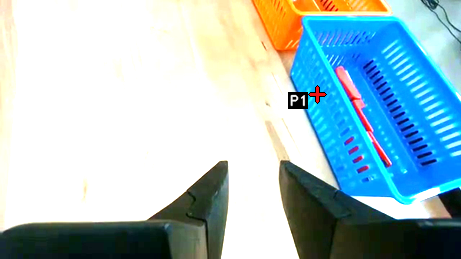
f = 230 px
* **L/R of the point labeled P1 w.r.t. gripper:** right
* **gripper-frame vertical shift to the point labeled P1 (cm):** up by 1.5
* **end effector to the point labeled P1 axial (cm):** 9.5
